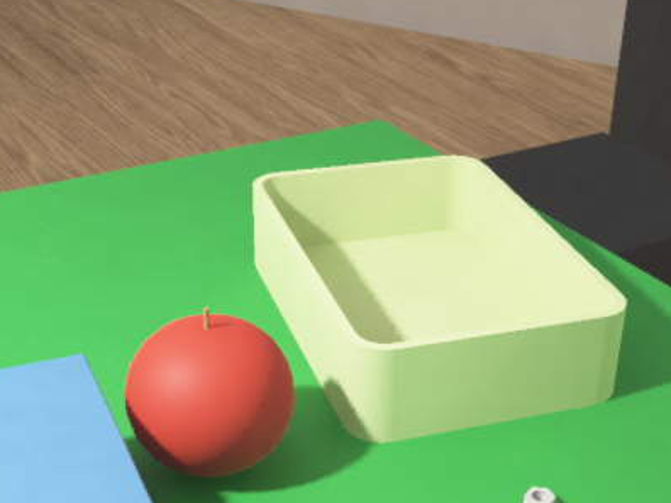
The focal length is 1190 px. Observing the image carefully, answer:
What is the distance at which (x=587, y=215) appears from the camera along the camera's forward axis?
2.10 m

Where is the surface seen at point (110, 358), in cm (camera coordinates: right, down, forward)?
(-12.6, 6.0, 67.7)

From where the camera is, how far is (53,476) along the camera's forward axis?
48.1cm

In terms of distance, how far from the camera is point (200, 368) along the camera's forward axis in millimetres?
542

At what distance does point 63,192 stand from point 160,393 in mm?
373

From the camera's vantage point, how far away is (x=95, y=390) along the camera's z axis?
1.765ft

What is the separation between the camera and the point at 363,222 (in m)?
0.81

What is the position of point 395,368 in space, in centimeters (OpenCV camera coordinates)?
(3.0, 5.8, 58.7)

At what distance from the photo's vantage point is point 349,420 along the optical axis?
1.999 ft

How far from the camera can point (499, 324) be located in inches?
27.94

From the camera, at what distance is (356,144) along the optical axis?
3.195ft

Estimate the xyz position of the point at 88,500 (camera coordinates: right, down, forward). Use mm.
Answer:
(-96, 97, 468)

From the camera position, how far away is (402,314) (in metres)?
0.72
